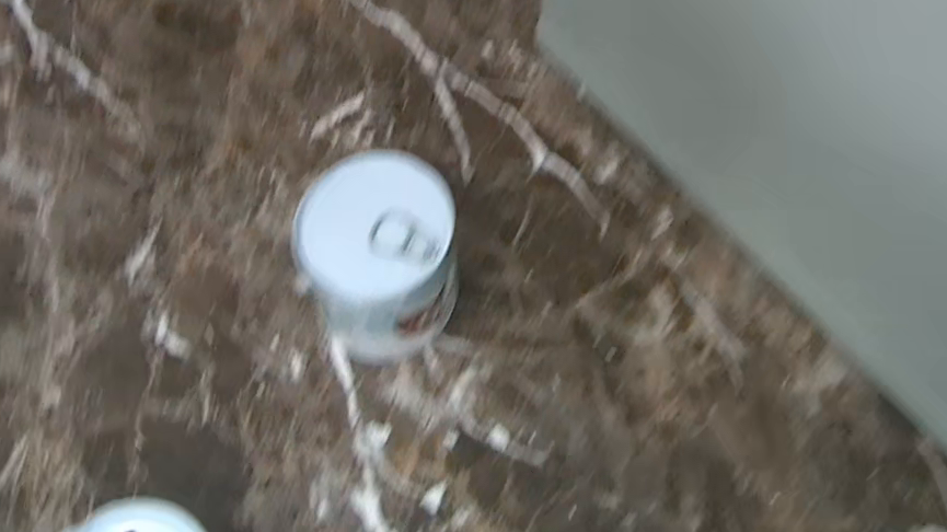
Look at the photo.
1. is the salmon-label can at 379,205 over 100mm wide
No.
